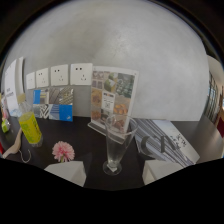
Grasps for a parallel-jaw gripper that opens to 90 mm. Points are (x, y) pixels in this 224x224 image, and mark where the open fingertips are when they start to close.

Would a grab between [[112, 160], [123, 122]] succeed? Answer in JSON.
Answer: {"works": true}

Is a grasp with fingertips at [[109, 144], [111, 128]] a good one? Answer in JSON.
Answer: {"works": false, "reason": "too_narrow"}

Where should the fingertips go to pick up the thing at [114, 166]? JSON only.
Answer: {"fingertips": [[98, 132], [139, 140]]}

